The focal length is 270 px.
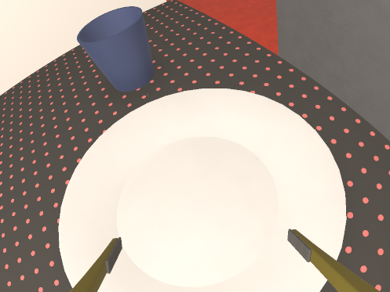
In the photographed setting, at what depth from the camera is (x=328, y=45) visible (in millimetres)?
598

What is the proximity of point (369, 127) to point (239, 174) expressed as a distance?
15.0 cm

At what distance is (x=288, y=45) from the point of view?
2.450 ft

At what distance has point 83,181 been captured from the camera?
248 millimetres

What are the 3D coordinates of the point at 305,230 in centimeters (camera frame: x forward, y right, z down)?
(18.7, 8.6, 6.4)

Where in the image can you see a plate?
(203, 213)

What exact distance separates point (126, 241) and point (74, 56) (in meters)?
0.389

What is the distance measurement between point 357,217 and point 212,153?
14.8 cm

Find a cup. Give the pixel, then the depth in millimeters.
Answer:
[120, 49], 283 millimeters

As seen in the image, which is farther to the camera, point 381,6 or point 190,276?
point 381,6

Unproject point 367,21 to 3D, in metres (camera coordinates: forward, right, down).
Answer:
(0.446, 0.376, -0.259)

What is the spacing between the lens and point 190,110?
11.11 inches

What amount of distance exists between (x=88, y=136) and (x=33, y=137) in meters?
0.105

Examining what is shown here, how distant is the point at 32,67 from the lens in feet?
1.719

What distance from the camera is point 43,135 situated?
0.332 meters

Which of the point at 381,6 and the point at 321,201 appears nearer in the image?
the point at 321,201

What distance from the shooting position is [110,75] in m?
0.321

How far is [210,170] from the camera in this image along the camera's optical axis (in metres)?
0.245

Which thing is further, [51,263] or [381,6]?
[381,6]
